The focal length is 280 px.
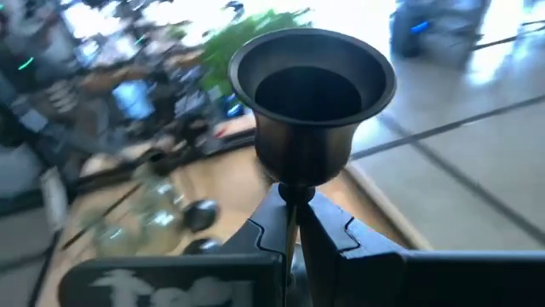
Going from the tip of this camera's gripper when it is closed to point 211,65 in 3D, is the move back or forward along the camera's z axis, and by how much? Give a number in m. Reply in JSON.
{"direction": "forward", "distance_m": 0.355}

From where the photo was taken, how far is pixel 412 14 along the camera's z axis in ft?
10.148

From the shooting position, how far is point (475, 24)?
2.754 meters

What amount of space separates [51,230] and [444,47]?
148.40 inches

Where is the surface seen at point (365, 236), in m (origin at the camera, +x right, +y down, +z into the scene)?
(0.023, 0.020, 0.067)

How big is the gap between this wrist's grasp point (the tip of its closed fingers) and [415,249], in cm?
53.6

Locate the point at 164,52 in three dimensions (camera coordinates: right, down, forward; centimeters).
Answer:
(-23.7, -22.1, 61.8)

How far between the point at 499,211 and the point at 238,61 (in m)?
2.026

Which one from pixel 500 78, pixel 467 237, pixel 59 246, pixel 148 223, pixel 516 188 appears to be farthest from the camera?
pixel 500 78

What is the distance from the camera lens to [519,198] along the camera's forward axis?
1.631 meters

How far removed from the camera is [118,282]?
0.034 metres

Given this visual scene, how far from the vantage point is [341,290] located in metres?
0.063

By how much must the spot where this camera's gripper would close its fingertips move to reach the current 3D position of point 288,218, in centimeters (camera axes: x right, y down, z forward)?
(-0.6, 0.0, -3.1)

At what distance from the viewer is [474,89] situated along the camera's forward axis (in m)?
2.626

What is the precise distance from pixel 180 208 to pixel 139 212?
113mm

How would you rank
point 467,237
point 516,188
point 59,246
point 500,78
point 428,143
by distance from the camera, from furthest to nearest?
point 500,78, point 428,143, point 516,188, point 467,237, point 59,246

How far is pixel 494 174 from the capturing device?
1.799 m

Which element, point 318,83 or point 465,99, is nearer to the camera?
point 318,83

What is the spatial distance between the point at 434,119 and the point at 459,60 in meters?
1.170

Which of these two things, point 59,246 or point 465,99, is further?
point 465,99

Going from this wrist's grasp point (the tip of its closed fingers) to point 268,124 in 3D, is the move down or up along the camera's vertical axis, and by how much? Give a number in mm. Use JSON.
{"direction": "up", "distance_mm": 25}

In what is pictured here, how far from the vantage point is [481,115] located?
231.0cm

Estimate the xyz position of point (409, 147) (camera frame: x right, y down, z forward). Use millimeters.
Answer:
(1039, -37, 2096)

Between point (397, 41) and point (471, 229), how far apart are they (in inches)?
100.94

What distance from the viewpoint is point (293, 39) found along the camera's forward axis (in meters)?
0.088

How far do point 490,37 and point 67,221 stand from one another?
156.01 inches

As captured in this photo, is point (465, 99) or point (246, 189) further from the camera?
point (465, 99)
